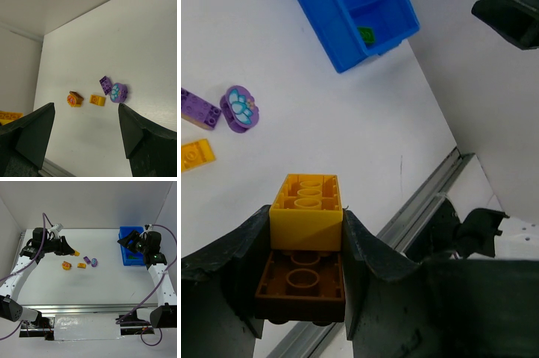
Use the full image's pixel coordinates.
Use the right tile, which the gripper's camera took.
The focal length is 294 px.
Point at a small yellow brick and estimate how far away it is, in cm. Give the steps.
Pixel: (189, 156)
Edge pixels: (183, 144), (192, 168)
Apparent size = sqrt((192 - 183)^2 + (168 - 144)^2) = 26 px
True size ≈ 3.2 cm
Distance from the camera = focal length * true size / apparent size = 294 * 3.2 / 26 = 36.2 cm
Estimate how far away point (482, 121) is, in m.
0.725
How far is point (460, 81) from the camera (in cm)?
70.7
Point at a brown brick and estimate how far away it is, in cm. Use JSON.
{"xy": [300, 287], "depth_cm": 10.9}
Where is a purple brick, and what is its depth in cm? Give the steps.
Pixel: (194, 108)
Edge pixels: (189, 121), (201, 98)
Apparent size = sqrt((201 - 189)^2 + (121 - 98)^2) = 26 px
True size ≈ 3.4 cm
Distance from the camera = focal length * true size / apparent size = 294 * 3.4 / 26 = 38.4 cm
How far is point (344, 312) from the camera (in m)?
0.102
